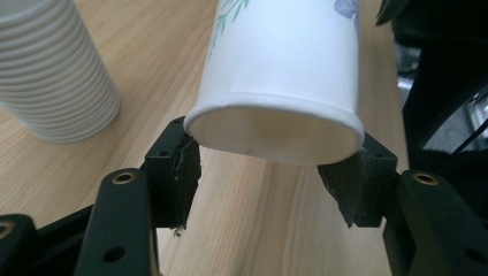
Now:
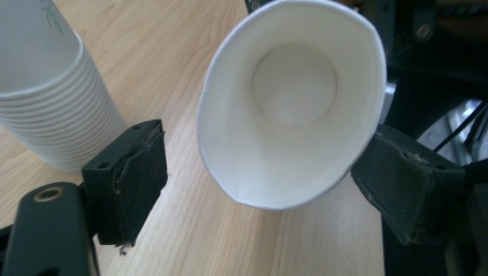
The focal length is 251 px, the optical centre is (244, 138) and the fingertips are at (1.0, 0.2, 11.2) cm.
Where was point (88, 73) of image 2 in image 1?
[67, 16]
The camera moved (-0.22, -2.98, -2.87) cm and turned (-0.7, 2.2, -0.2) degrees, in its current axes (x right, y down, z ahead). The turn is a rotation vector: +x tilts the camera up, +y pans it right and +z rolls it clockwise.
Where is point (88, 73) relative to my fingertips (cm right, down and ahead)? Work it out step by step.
Same point in image 1: (67, 16)
Lens distortion: small
Corrected for the turn = (67, 16) rotated by (0.7, -2.2, 0.2) degrees = (51, 8)
Shift in y = 8 - 73 = -65 px
Pixels from centre = 8 - 138 = -130 px
Depth = (focal length · move down - pixels from centre · move ahead) / shift = (251 · (-2.98) - (-130) · (-2.87)) / (-65) = (-747.98 - 373.1) / (-65) = -1121.08 / (-65) = 17.2 cm
Right of the camera = (x - centre x) · depth / focal length = (88 - 244) · 17.2 / 251 = -10.7 cm
Down from the camera = (y - centre y) · depth / focal length = (73 - 138) · 17.2 / 251 = -4.5 cm
From the fingertips = (right, down, depth) - fingertips = (-10.7, -4.5, 17.2) - (1.0, 0.2, 11.2) = (-11.7, -4.7, 6.0) cm
Between the fingers? no
